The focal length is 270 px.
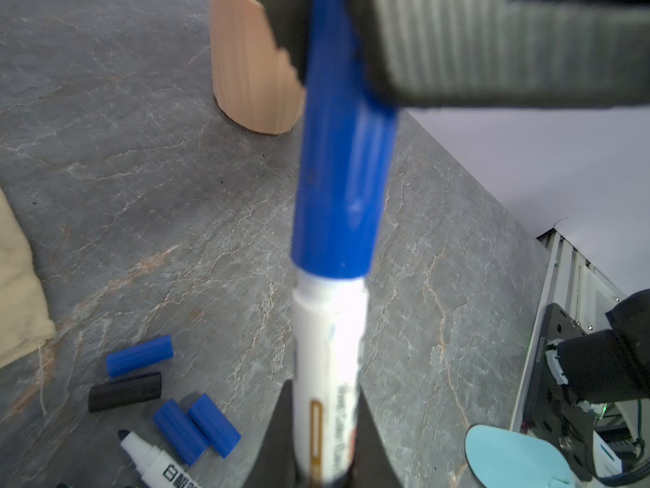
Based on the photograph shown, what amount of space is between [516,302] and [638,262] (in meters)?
0.345

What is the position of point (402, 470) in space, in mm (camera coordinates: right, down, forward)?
(56, 154, 205)

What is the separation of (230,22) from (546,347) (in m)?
0.467

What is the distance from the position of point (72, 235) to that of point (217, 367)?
0.135 m

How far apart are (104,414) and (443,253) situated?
1.164 ft

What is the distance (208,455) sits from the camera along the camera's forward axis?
6.39 inches

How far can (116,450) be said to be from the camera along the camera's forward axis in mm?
146

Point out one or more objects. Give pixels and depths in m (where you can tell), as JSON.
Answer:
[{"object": "white pen", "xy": [327, 338]}, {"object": "blue pen cap", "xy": [341, 169]}, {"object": "plant pot", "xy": [253, 71], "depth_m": 0.259}]

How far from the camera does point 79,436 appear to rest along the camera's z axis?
14.3 centimetres

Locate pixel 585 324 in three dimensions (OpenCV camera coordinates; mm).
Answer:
(377, 109, 413)

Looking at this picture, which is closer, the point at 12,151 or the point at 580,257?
the point at 12,151

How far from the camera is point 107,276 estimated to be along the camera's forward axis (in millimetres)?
185

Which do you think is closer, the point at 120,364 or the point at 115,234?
the point at 120,364

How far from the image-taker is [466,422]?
249 millimetres

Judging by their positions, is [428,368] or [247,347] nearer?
[247,347]

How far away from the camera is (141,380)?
0.157m

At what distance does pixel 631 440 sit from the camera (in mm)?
327

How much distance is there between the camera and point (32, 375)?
0.146 metres
